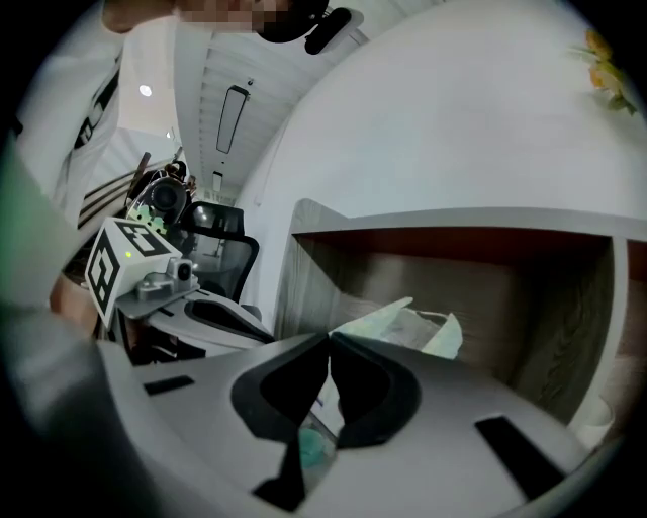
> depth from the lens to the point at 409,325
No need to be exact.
~19 cm
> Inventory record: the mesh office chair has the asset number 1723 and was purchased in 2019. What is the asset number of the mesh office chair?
1723
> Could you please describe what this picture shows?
A wide-angle camera looks over a grey gripper with black fingers towards a wood-grain shelf compartment against a white wall, with a cube bearing black-and-white markers, a black mesh chair and part of a person to the left.
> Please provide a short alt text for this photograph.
Fisheye view from a gripper with black fingers in front of a wood-grain shelf compartment.
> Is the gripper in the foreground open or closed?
Closed or nearly closed
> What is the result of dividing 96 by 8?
12
